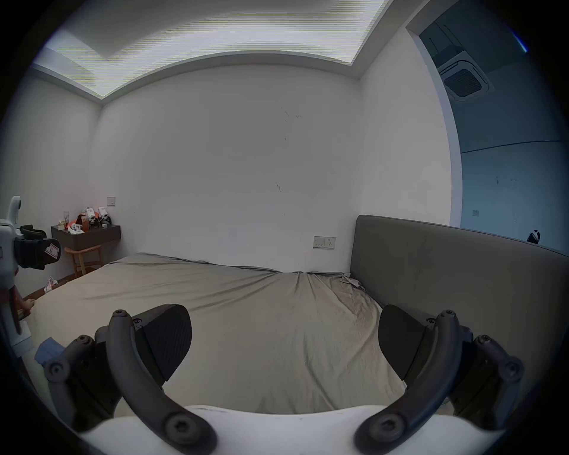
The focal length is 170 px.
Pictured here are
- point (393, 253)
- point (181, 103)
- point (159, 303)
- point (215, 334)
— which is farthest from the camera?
point (181, 103)

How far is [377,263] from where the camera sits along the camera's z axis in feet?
2.975

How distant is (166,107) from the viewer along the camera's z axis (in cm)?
105.1

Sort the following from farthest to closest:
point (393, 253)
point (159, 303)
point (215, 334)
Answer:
point (393, 253) → point (159, 303) → point (215, 334)

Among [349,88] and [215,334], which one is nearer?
[215,334]

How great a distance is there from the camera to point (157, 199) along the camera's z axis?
118.0 centimetres

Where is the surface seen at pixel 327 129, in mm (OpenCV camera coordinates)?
(350, -797, 1178)

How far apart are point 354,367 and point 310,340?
0.691 feet

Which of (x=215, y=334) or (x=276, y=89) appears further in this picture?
(x=276, y=89)

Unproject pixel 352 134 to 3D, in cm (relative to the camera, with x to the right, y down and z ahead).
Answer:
(56.8, -77.4, 119.1)

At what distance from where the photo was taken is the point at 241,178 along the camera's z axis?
120.5 centimetres

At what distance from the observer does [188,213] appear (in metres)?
1.217

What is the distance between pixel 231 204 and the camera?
4.031 feet

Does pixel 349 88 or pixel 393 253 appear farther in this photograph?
pixel 349 88

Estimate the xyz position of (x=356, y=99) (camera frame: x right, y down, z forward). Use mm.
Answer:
(650, -1155, 1137)

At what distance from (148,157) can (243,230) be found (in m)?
1.147

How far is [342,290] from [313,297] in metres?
0.224

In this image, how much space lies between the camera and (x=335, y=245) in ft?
4.308

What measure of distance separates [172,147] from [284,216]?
1.144 meters

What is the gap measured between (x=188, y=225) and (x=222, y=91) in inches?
46.79

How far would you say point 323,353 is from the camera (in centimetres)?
49.7

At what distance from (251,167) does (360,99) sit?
3.879ft

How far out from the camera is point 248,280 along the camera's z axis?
3.568ft
